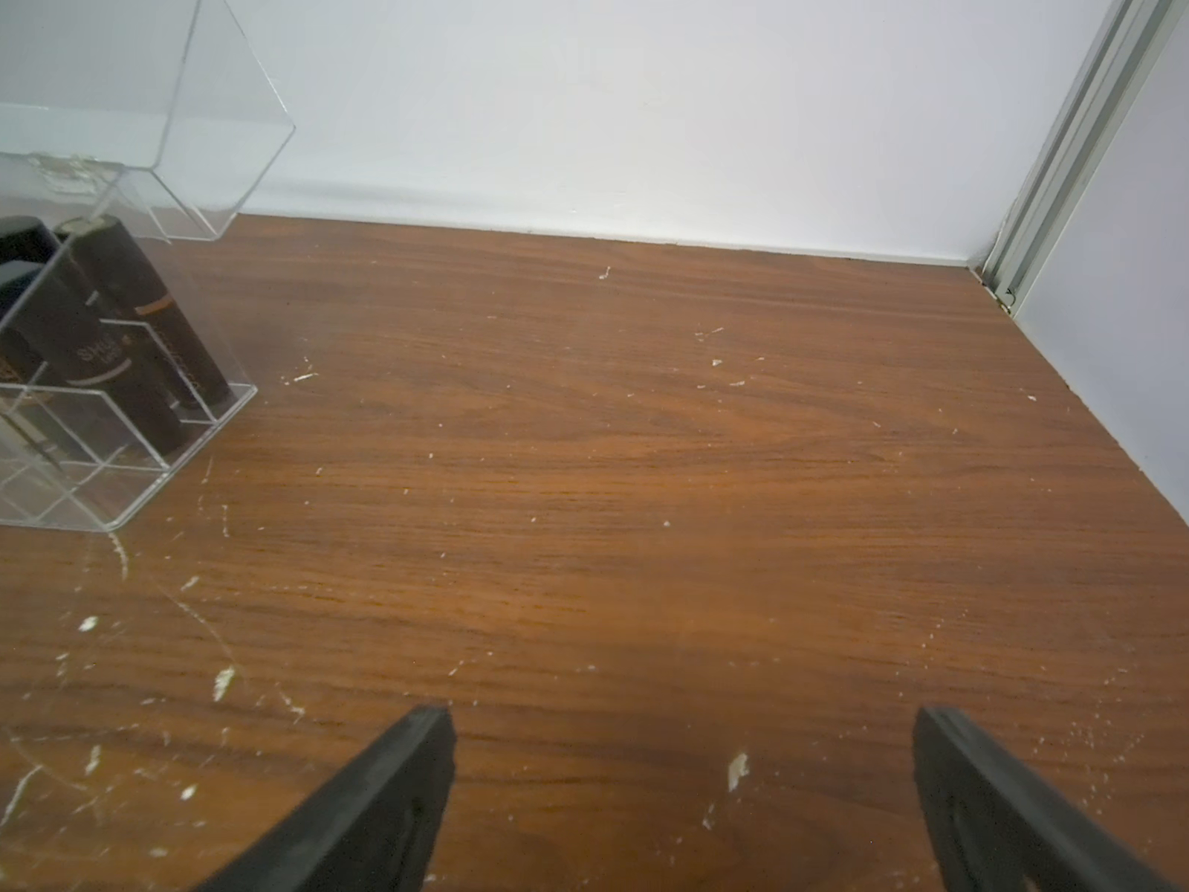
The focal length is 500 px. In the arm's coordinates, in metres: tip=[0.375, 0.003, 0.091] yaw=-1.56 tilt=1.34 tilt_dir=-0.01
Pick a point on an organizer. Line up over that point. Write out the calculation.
Organizer: at (78, 495)
Where the gripper would land: (648, 849)
Gap right in the picture ≈ -0.242 m
Gap up in the picture ≈ 0.106 m
Picture right, in the arm's axes = (cos(yaw), sin(yaw)) = (cos(-1.56), sin(-1.56)) = (0.011, -1.000)
Picture up, in the arm's axes = (-sin(yaw), cos(yaw)) = (1.000, 0.011)
Move = gap right × picture right + gap up × picture up = -0.242 × (0.011, -1.000) + 0.106 × (1.000, 0.011) = (0.103, 0.243) m
Target = tip + move = (0.375, 0.003) + (0.103, 0.243) = (0.478, 0.246) m
Length of the move = √(0.103² + 0.243²) = 0.264 m
Lined up before the move (within 0.02 m)? 0.264 ≥ 0.02, so no
